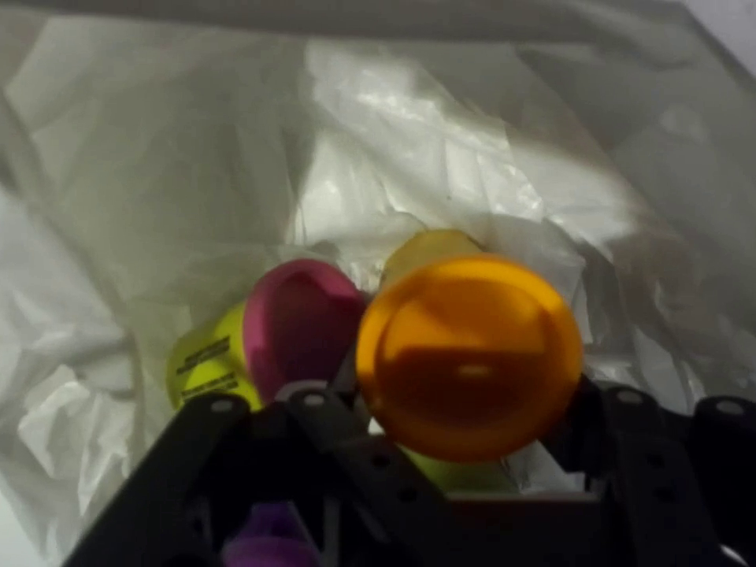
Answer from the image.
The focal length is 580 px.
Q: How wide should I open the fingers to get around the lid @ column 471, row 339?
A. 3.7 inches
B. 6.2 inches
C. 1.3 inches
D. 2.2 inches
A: D
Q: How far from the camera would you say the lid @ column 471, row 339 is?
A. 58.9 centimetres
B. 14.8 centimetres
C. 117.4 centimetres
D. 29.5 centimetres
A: B
